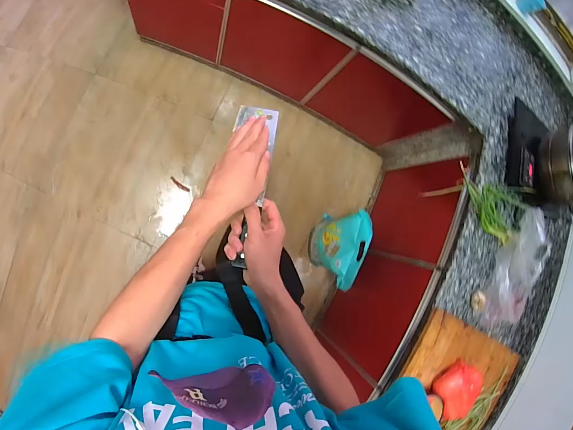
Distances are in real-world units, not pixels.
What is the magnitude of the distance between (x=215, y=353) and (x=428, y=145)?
1124 mm

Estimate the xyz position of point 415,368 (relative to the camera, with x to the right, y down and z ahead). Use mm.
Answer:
(361, 384, 780)

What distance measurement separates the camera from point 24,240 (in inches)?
44.72

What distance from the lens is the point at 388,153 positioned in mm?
1465

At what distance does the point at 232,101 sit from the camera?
138.5 centimetres

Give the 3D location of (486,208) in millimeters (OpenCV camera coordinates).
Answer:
(564, -28, 820)

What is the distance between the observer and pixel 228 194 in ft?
1.521

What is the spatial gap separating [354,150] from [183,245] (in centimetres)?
121.7

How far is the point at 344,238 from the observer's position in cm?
119.4

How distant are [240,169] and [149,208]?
3.180 feet

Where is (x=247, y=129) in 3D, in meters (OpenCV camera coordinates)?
(-0.059, -0.137, 0.531)

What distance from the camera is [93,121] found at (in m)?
1.208

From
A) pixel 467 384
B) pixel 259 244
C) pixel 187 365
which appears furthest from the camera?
pixel 467 384

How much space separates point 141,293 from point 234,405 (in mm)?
171

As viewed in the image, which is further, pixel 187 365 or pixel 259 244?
pixel 259 244

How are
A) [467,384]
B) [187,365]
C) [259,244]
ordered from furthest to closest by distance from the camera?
1. [467,384]
2. [259,244]
3. [187,365]

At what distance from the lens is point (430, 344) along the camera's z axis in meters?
0.789

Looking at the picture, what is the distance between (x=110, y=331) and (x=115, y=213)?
1.072 metres

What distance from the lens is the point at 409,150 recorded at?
1329 millimetres

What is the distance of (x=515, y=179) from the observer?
834mm

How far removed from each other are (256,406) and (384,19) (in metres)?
0.910
